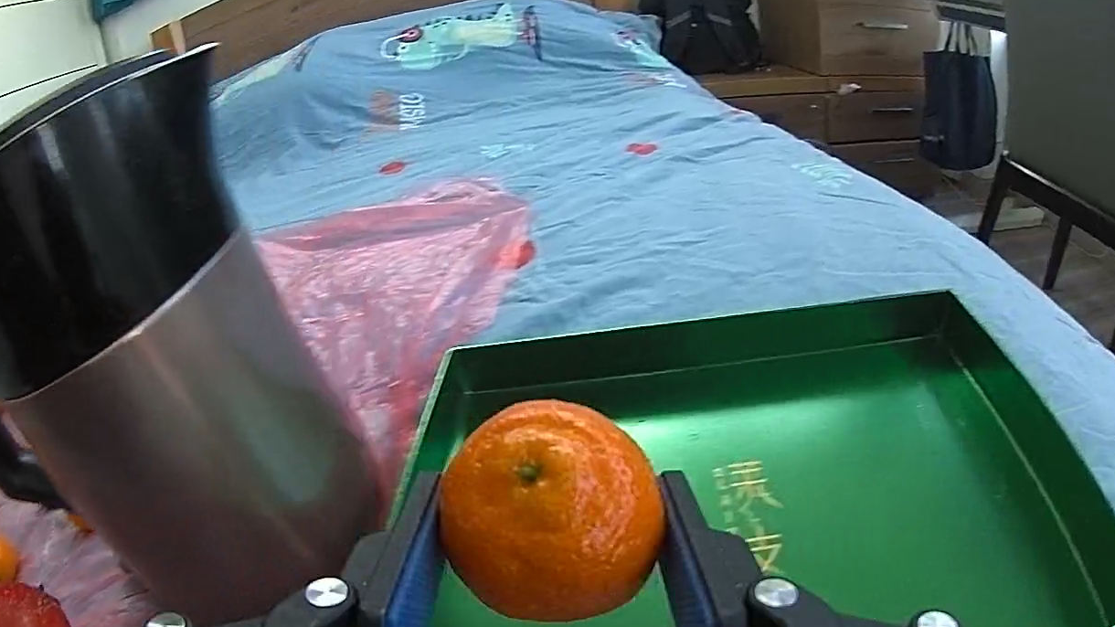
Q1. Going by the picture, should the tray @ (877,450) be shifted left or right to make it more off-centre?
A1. right

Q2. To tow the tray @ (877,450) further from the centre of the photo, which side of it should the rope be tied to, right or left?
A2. right

